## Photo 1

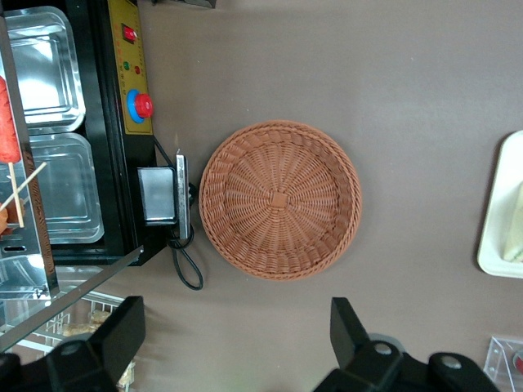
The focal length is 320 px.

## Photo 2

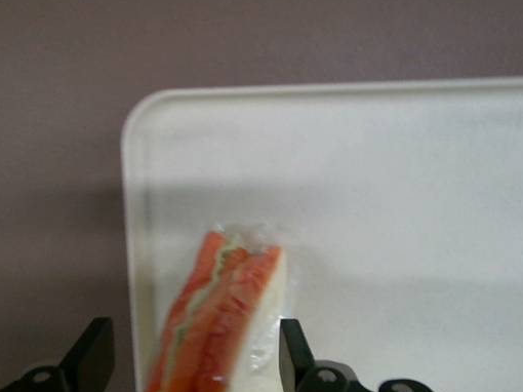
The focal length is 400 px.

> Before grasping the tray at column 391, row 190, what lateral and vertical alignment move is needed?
11.2 cm right, then 4.8 cm up.
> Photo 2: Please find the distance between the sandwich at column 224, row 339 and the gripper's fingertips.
2.4 cm.
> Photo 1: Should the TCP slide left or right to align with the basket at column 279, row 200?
Right.
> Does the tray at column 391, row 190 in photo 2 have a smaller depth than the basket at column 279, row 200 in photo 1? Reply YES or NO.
YES.
